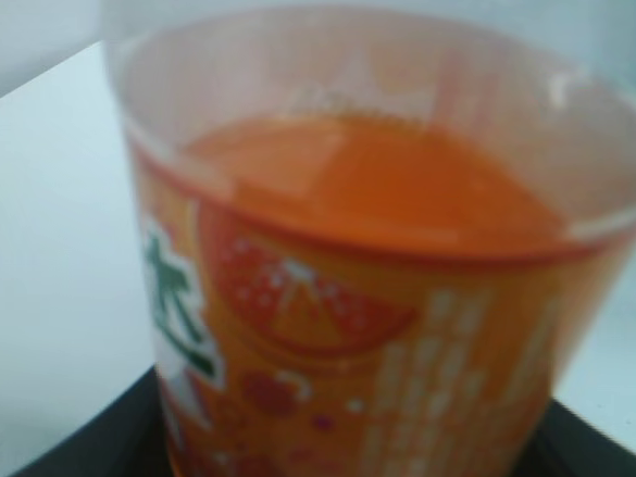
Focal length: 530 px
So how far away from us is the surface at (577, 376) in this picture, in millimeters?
Looks like 251 mm.

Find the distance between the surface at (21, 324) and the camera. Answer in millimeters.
Its depth is about 264 mm.

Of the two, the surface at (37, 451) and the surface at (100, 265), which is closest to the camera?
Going with the surface at (37, 451).

